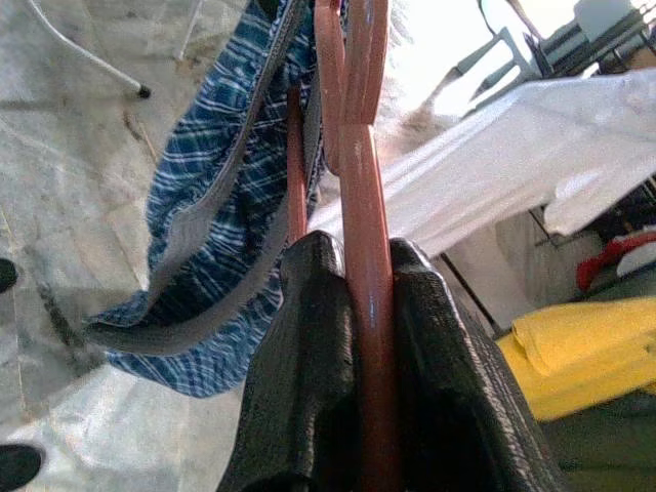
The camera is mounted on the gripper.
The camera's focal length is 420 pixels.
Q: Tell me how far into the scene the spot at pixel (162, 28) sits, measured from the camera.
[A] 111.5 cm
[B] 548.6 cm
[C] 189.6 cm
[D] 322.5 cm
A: A
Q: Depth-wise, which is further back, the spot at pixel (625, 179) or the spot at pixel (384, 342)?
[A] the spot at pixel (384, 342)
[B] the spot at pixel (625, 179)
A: B
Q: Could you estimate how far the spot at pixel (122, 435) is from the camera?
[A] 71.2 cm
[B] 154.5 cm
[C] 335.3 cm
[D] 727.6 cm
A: A
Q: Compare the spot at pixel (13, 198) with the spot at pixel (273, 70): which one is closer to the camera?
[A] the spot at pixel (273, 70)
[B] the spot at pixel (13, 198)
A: A
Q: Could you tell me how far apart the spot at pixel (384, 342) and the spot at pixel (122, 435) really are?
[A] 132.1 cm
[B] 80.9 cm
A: B
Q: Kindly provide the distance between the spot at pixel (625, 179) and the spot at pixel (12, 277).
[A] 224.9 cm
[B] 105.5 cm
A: B
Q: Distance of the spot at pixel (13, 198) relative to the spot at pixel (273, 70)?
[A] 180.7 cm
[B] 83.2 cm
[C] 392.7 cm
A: B
